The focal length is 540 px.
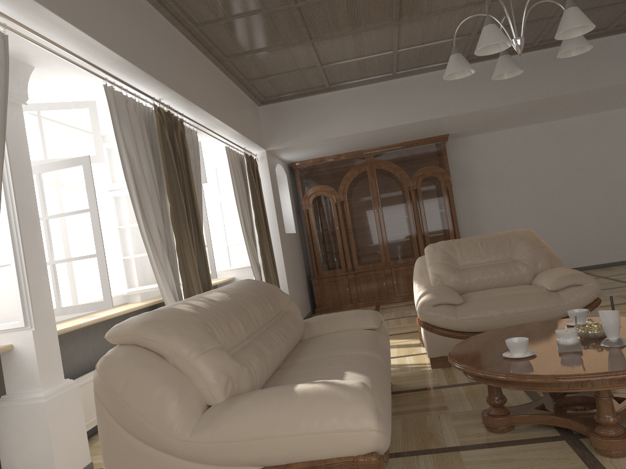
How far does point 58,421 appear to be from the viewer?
110 inches

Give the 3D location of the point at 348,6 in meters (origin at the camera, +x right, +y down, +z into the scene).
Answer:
(0.29, -1.84, 4.36)

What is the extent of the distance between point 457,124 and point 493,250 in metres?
3.05

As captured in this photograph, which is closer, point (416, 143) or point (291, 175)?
point (416, 143)

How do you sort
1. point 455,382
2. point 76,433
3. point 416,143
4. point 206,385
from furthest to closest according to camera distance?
point 416,143 > point 455,382 > point 76,433 > point 206,385

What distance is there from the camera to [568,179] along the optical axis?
816cm

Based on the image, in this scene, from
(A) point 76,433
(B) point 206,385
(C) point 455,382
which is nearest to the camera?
(B) point 206,385

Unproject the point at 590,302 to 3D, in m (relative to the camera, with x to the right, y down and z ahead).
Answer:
(1.97, 0.48, 3.85)

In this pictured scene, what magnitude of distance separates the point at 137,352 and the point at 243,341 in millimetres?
586

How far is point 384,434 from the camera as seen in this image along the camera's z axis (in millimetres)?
1812

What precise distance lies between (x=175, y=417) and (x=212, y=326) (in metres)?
0.47

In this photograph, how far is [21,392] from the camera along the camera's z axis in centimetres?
280

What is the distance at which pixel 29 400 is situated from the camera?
2.75 meters

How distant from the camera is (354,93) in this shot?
21.7ft

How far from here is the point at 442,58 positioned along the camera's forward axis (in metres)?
6.18

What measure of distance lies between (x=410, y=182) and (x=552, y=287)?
420cm

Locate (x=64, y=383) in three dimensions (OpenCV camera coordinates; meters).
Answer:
(-1.34, 0.81, 2.93)

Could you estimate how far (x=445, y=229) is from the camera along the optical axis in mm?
7868

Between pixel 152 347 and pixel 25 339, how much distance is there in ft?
3.81

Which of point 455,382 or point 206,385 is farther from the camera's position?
point 455,382

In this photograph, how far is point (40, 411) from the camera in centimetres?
273

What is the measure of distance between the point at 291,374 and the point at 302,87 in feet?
14.8

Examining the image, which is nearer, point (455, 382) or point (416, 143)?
point (455, 382)
